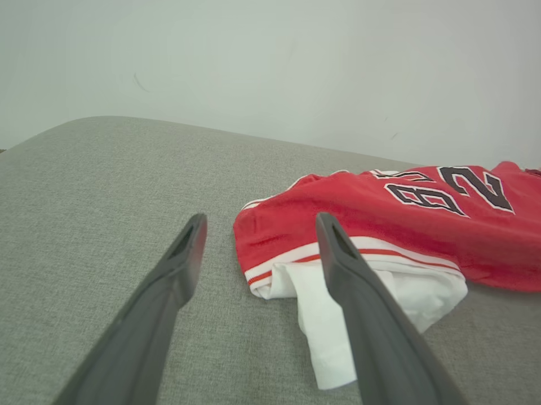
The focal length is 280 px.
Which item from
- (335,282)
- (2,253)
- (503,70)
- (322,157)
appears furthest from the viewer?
(503,70)

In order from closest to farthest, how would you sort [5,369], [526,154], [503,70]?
[5,369]
[503,70]
[526,154]

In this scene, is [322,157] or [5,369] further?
[322,157]

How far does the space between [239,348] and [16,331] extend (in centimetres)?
12.9

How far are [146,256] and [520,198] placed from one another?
0.33 metres

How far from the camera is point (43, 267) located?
179 millimetres

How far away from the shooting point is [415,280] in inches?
7.07

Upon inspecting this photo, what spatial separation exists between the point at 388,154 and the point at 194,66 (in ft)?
1.50

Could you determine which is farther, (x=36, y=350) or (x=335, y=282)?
(x=36, y=350)

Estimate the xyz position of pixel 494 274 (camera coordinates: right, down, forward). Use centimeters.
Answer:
(17.0, 5.5, 21.5)

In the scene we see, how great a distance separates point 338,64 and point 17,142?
0.76m

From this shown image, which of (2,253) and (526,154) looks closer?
(2,253)

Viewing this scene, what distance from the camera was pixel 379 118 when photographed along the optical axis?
589 millimetres

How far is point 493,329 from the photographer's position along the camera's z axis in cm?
20.4

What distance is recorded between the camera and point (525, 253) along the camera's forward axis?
0.20 m

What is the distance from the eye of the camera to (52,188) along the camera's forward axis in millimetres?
244

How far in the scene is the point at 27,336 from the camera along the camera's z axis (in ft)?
0.48

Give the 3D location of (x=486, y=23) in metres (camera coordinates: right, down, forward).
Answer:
(0.394, -0.327, 0.494)

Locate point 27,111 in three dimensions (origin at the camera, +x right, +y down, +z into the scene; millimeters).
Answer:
(-553, -208, 576)

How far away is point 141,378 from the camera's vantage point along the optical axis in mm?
60

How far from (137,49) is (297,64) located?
0.32 metres

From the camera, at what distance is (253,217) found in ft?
0.66

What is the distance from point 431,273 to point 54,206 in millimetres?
294
